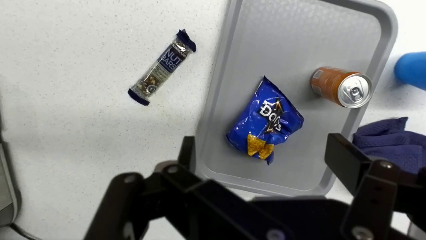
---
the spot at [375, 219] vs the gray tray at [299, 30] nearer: the spot at [375, 219]
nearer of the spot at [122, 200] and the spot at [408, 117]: the spot at [122, 200]
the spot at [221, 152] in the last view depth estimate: 20.1 inches
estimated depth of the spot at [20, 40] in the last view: 17.4 inches
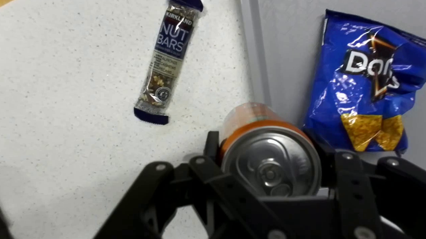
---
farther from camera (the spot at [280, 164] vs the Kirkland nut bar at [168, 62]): the Kirkland nut bar at [168, 62]
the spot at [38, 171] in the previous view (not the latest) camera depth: 20.4 inches
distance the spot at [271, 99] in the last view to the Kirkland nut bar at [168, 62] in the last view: 5.0 inches
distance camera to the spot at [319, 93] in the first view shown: 17.4 inches
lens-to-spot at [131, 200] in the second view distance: 3.7 inches
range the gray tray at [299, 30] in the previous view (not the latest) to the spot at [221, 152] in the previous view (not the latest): 11.0 inches
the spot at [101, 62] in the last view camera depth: 12.1 inches
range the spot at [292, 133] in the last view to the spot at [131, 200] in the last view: 3.5 inches
